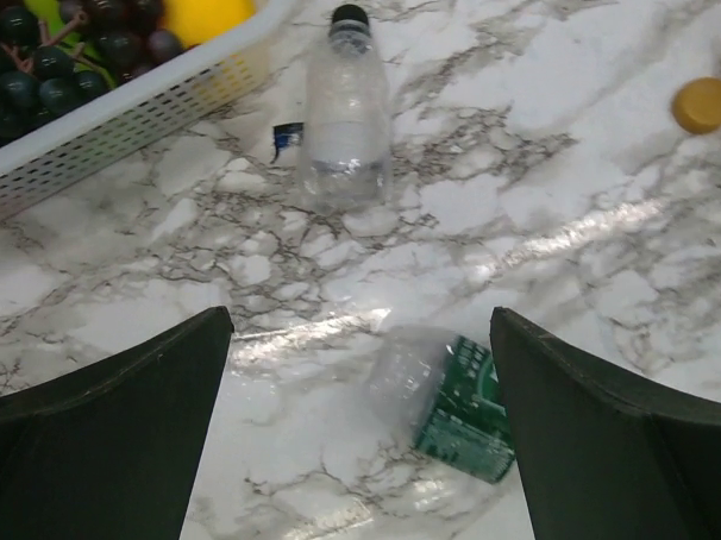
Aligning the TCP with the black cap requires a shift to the left.
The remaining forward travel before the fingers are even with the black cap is 27.3 cm.
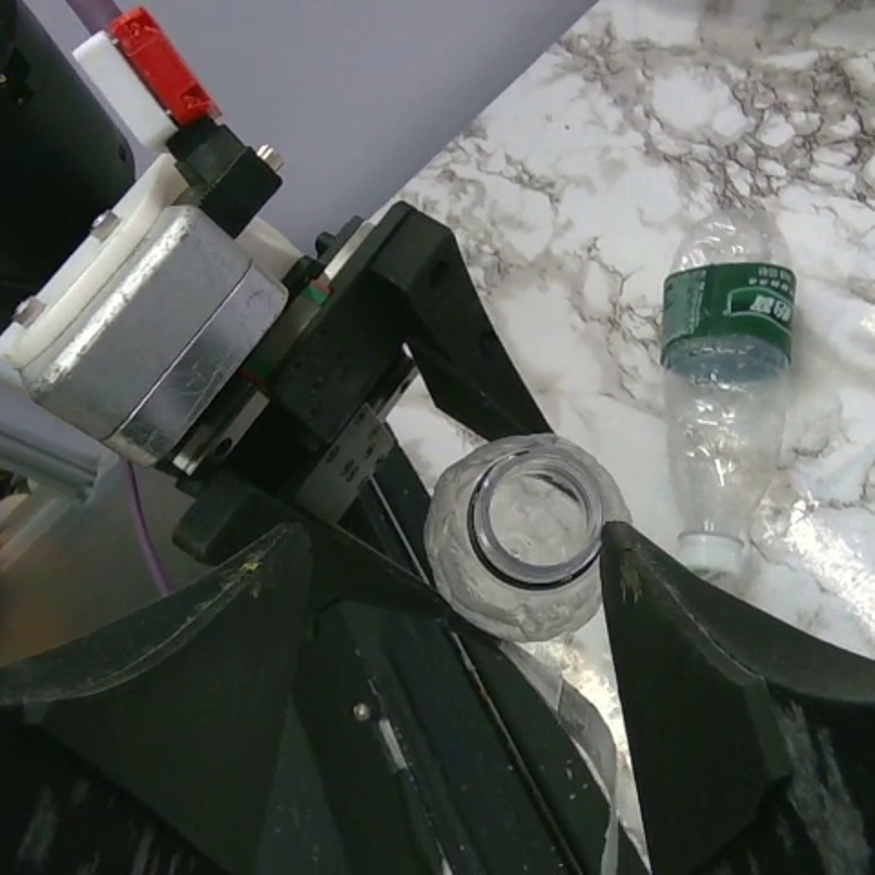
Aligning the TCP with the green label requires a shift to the right.
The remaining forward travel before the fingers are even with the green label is 24.2 cm.
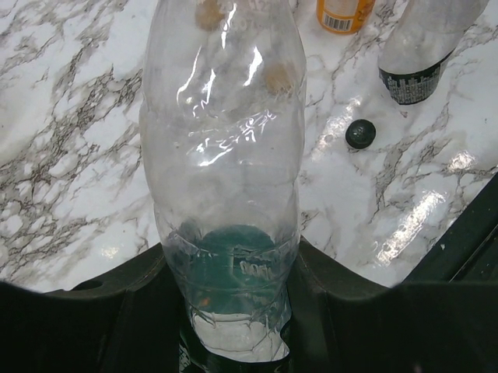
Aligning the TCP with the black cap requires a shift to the right.
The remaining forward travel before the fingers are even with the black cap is 16.9 cm.
